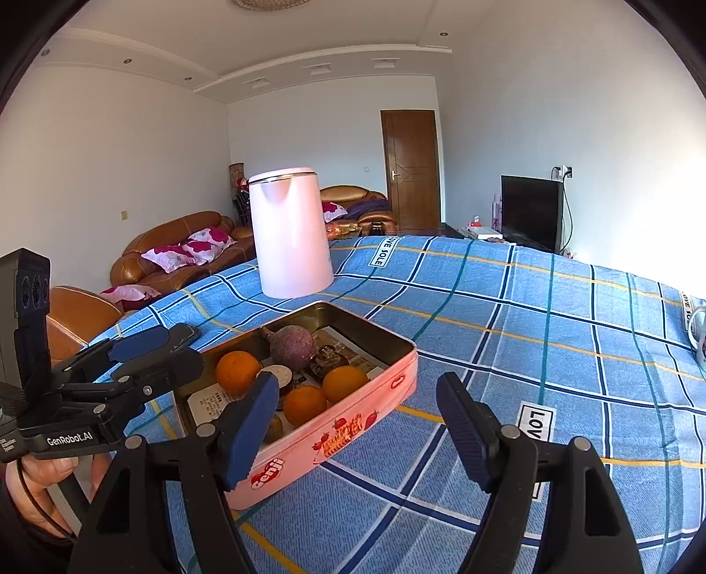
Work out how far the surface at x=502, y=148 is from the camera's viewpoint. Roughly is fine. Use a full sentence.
The surface at x=502, y=148 is at a depth of 190 cm.
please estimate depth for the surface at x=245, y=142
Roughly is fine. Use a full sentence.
The z-distance from the camera to the surface at x=245, y=142 is 366 cm.
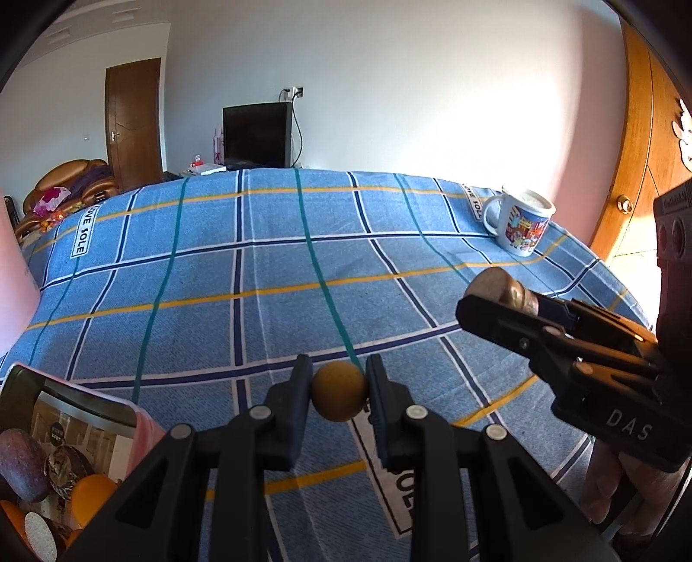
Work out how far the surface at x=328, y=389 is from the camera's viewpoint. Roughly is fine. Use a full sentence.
The surface at x=328, y=389 is at a depth of 10 cm.
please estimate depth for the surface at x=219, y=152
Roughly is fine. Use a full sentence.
The z-distance from the camera to the surface at x=219, y=152 is 183 cm.
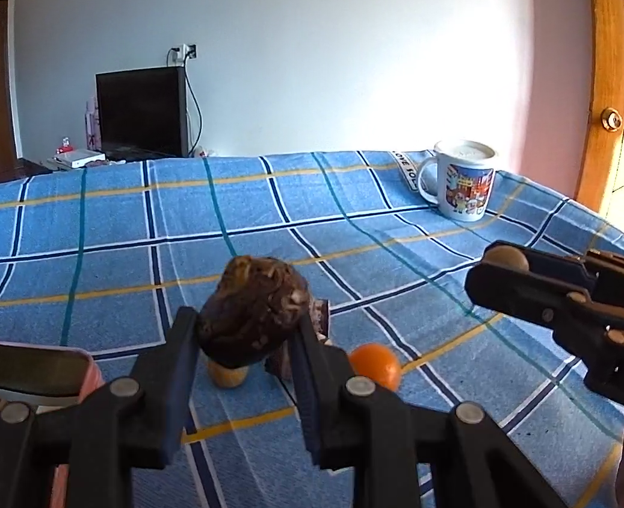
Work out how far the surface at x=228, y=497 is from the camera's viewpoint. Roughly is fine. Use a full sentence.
The surface at x=228, y=497 is at a depth of 14 cm.
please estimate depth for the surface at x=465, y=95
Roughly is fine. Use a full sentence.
The z-distance from the camera to the surface at x=465, y=95 is 105 cm.
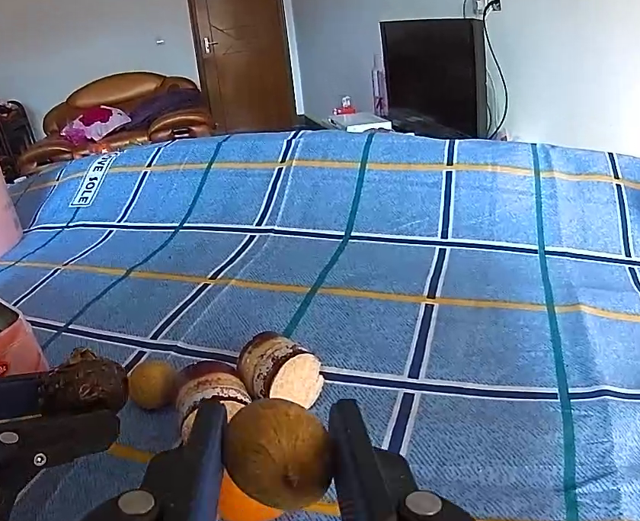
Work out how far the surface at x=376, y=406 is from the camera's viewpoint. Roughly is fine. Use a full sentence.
The surface at x=376, y=406 is at a depth of 21 cm.
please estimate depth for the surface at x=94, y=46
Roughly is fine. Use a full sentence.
The z-distance from the camera to the surface at x=94, y=46 is 355 cm.
